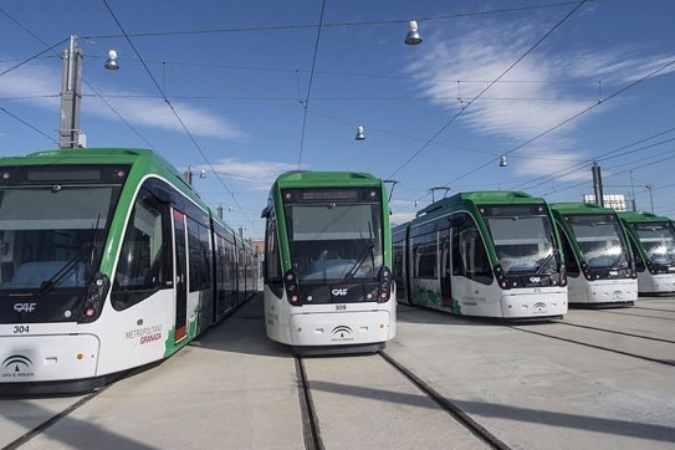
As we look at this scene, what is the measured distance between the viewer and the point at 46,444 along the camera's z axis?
17.0 feet

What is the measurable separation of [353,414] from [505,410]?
153 centimetres

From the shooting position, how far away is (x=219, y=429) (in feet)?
18.5

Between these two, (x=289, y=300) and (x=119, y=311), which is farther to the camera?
(x=289, y=300)

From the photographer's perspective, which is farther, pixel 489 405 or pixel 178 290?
pixel 178 290

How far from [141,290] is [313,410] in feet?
10.2

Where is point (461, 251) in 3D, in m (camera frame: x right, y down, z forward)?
(3.15, 0.68, 15.26)

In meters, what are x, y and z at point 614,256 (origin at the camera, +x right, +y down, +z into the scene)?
(7.88, 0.89, 17.36)

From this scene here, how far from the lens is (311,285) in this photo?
9.58 m

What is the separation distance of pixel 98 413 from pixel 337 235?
4932 mm

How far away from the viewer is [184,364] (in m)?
9.45

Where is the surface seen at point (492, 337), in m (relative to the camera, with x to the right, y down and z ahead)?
(3.04, 2.21, 11.90)

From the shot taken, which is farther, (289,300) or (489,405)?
(289,300)

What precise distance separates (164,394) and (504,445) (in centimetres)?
416

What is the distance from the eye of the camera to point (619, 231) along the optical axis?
17654 mm

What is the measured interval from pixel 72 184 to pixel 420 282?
44.0ft

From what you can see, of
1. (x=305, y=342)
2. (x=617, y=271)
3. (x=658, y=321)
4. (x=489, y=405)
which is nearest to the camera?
(x=489, y=405)

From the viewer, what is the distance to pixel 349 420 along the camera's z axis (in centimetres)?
592

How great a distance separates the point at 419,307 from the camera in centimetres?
2105

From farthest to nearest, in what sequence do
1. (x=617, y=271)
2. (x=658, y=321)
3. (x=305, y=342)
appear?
(x=617, y=271) → (x=658, y=321) → (x=305, y=342)

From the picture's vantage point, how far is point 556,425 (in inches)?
220

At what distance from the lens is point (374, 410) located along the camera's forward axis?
20.6ft

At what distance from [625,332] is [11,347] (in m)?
10.8
